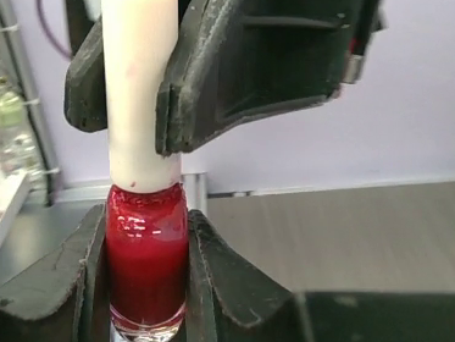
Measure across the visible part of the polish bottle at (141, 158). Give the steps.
True span ≈ 1.5 cm
Endpoints: (110, 159), (179, 158)
Span in pixels = √((179 − 110)² + (159 − 158)²) = 69 px
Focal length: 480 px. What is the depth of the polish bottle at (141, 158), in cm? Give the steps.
Depth = focal length × true span / span in pixels = 480 × 1.5 / 69 = 10.4 cm
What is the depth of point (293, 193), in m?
0.84
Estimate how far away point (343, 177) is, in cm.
89.3
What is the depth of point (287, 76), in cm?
14.3
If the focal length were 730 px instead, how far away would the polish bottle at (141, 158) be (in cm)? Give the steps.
Depth = focal length × true span / span in pixels = 730 × 1.5 / 69 = 15.9 cm
